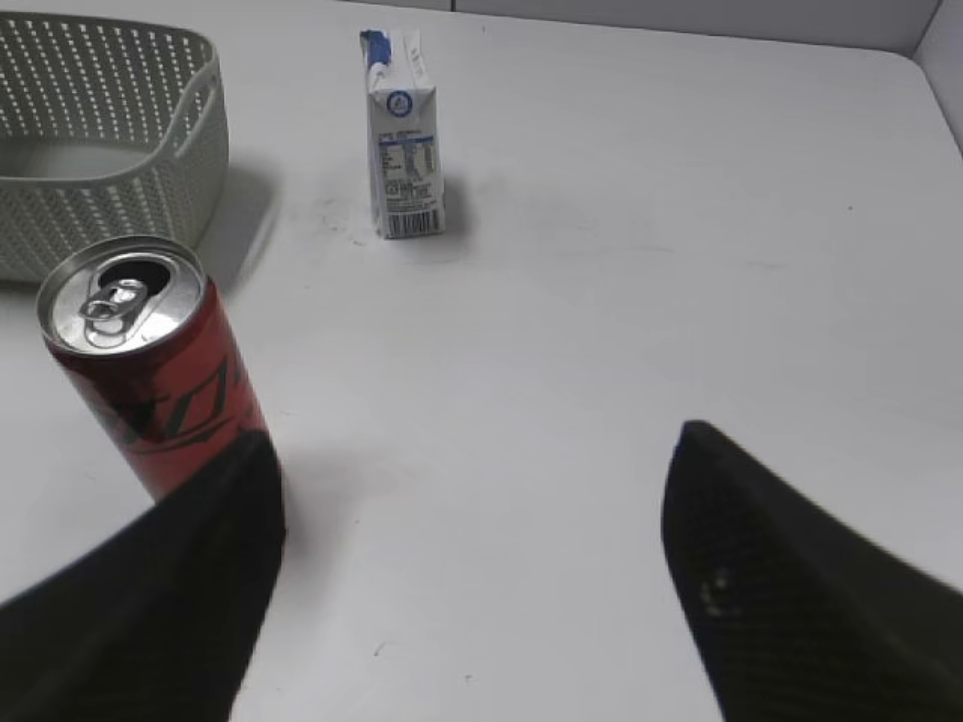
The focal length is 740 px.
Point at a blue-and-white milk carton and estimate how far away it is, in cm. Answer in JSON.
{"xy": [402, 158], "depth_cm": 43.7}
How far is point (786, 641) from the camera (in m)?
0.08
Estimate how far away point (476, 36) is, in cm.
67.2
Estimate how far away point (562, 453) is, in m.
0.38
